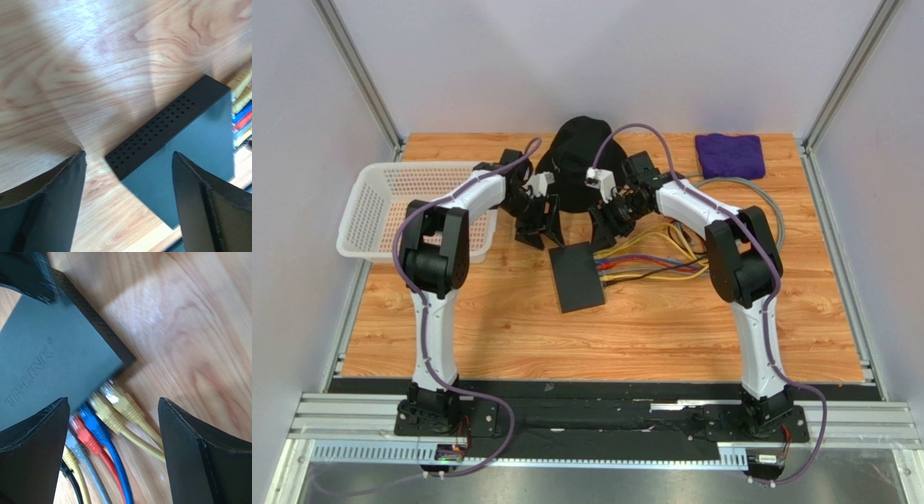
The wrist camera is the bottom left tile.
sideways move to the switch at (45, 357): 5.4 cm left
